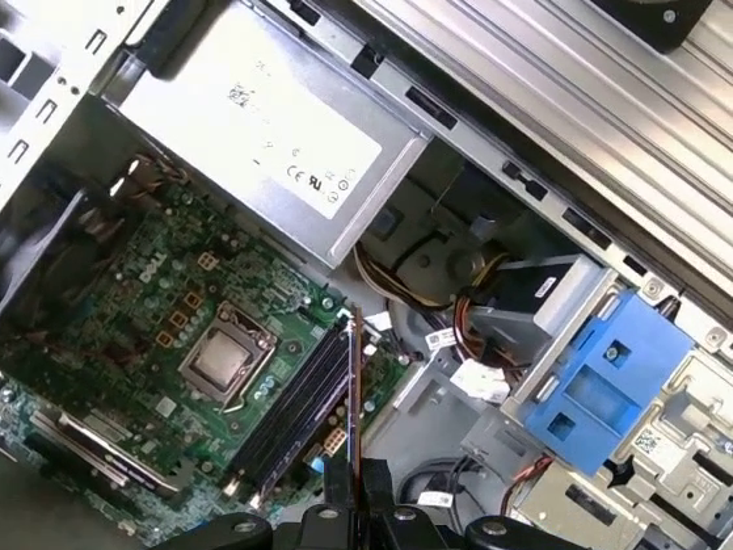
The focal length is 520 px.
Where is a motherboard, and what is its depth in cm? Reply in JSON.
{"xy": [186, 387], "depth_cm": 39.8}
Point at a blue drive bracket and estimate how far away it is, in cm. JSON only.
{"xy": [618, 364], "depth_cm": 24.6}
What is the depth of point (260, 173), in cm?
24.7
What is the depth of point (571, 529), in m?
0.26
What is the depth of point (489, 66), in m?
0.39
